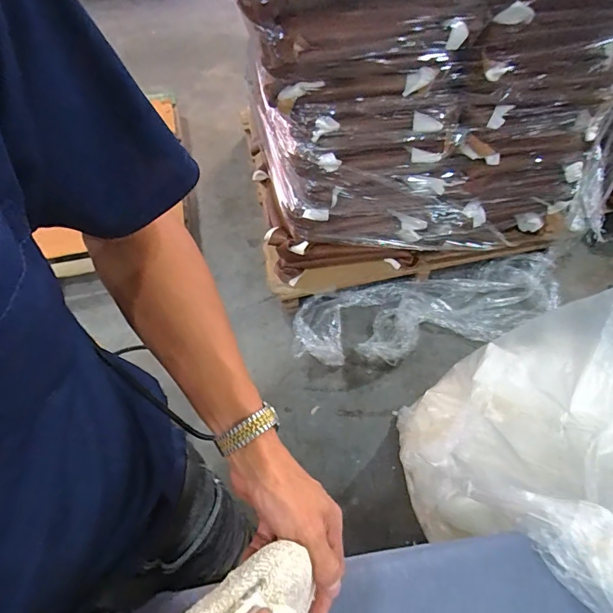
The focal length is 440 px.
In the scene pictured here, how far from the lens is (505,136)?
115.8cm

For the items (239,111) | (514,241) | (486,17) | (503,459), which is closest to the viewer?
(503,459)

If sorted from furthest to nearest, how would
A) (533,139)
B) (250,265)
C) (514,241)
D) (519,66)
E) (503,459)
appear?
1. (250,265)
2. (514,241)
3. (533,139)
4. (519,66)
5. (503,459)

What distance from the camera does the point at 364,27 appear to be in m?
0.940

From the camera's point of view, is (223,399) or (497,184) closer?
(223,399)

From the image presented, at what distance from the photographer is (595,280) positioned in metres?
1.536

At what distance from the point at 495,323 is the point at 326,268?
593 mm

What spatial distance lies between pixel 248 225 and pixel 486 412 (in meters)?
1.187

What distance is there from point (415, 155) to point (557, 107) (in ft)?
1.196

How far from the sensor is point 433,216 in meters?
1.293

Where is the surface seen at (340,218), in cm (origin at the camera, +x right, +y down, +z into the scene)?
(10.2, -26.3, 129.6)

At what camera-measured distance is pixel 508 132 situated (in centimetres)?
115.2

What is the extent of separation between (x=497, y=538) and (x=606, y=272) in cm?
140.9

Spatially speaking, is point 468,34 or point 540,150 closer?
point 468,34

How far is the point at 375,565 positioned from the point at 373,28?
99.9 centimetres

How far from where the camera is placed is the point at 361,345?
137.9 cm

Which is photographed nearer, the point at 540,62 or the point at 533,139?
the point at 540,62

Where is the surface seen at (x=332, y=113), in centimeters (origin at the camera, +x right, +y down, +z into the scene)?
(6.5, -47.9, 107.9)

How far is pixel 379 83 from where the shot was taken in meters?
1.019

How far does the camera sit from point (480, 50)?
3.148 ft

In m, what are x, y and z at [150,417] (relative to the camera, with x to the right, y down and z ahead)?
(-0.141, 0.100, 0.393)

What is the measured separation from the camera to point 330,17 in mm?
916

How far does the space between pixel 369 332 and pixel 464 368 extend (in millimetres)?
391
